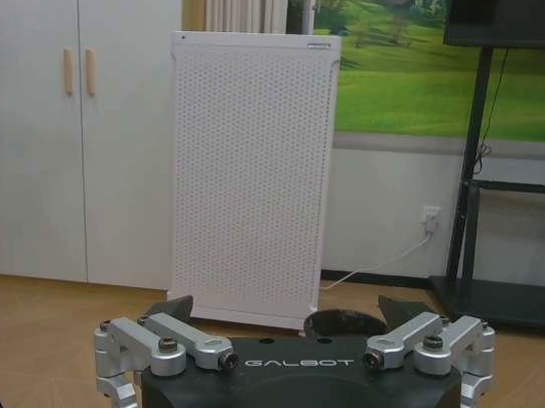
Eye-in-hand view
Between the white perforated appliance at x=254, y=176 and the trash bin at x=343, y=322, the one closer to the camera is the trash bin.
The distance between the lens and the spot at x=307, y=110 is 1.3 m.
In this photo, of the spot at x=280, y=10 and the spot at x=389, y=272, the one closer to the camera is the spot at x=280, y=10.
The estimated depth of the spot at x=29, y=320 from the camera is 1.5 m.
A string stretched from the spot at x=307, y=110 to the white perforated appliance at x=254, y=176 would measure 0.3 m.
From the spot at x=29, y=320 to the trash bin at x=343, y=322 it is 1.2 m.
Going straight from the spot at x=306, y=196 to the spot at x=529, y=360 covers 1.0 m.
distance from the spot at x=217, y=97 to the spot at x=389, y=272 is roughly 1.3 m
